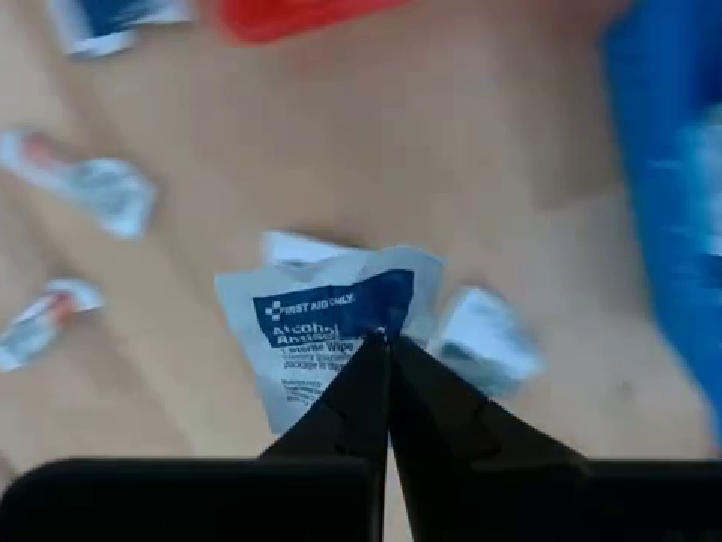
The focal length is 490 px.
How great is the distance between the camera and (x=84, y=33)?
16.6cm

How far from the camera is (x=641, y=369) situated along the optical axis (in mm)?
224

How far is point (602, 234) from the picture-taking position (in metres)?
0.200

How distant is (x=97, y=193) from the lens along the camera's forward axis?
185 mm

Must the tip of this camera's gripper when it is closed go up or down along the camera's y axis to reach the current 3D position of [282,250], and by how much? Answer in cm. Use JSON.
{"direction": "up", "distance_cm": 2.8}

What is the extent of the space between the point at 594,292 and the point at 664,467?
0.190 m

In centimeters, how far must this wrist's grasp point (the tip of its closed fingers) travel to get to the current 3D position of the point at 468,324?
10.8

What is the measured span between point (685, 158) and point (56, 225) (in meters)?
0.224

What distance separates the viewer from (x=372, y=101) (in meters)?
0.180

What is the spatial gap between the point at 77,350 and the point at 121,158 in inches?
3.63

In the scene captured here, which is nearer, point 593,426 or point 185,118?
point 185,118

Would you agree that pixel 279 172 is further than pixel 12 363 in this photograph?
No

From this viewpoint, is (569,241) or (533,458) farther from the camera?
(569,241)

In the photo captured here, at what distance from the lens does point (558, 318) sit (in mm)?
213

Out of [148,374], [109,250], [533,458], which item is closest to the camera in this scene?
[533,458]

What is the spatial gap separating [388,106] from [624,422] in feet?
0.598

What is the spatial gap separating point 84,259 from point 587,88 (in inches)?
8.18

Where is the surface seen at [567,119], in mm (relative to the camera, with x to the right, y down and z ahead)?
(76, -56, 184)

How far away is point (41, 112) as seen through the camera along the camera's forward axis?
17.7cm

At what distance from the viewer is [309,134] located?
0.183m

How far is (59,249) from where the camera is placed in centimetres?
19.6

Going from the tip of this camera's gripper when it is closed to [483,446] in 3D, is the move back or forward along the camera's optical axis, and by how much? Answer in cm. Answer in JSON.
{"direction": "back", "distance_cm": 4.8}

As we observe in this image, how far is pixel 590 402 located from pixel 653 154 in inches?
4.70

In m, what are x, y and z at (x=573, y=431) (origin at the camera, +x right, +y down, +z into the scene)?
(0.101, 0.076, 0.235)

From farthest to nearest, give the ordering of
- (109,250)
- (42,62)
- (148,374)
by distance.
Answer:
(148,374)
(109,250)
(42,62)

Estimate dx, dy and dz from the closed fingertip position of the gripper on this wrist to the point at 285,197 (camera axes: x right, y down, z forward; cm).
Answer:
(-3.5, -4.8, 8.2)

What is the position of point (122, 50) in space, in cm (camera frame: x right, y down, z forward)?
(-8.6, -7.9, 17.1)
